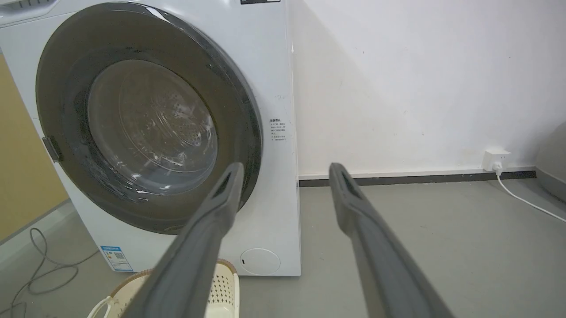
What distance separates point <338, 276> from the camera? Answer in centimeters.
roughly 64.6 cm

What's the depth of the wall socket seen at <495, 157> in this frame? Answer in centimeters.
roughly 91.7 cm

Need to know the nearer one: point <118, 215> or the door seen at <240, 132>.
the door seen at <240, 132>

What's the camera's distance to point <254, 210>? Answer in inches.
roughly 21.0 in

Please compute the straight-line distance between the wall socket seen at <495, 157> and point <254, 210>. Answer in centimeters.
roughly 108.4 cm

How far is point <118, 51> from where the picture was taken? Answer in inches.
roughly 15.4 in

